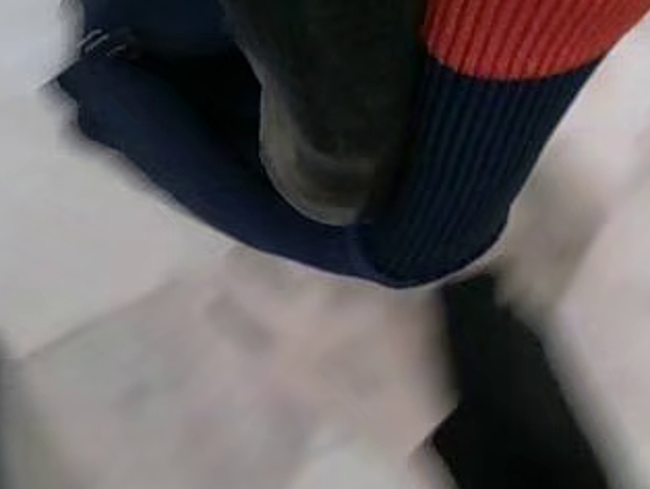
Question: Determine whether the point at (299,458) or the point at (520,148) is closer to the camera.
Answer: point at (520,148)

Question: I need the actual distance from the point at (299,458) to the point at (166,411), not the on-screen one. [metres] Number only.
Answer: 0.139

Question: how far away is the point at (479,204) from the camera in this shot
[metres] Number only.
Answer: 0.075

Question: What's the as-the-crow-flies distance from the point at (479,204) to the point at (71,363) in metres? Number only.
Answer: 0.741

